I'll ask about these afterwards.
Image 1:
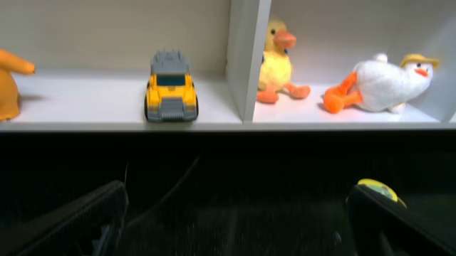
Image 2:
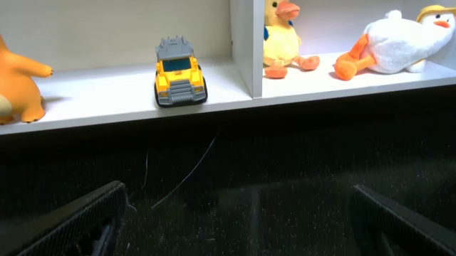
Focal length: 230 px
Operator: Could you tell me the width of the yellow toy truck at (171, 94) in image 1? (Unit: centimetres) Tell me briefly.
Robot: The estimated width of the yellow toy truck at (171, 94) in image 1 is 5.5 centimeters.
